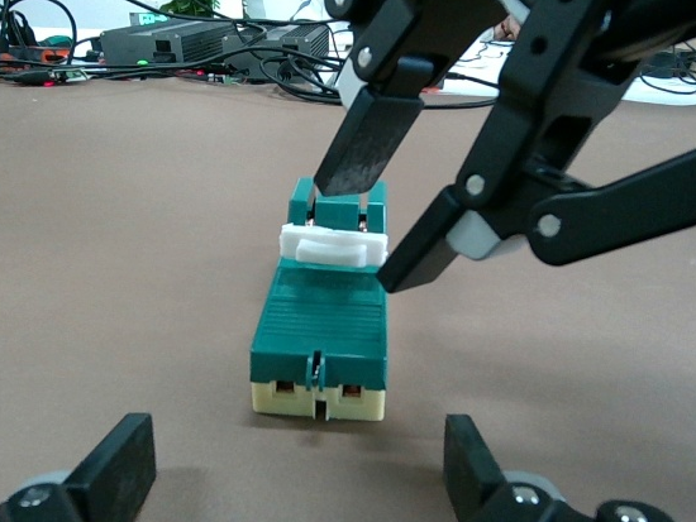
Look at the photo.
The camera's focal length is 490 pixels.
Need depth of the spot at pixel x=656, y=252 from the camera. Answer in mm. roughly 270 mm
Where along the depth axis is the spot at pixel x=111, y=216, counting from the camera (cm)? roughly 29.5 cm
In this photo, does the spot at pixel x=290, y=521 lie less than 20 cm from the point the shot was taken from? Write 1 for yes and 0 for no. 1
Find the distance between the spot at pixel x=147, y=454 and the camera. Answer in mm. roughly 145 mm
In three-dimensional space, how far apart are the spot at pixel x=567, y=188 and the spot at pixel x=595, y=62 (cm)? roughly 2.9 cm
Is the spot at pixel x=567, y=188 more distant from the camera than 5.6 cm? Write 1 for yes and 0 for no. 1
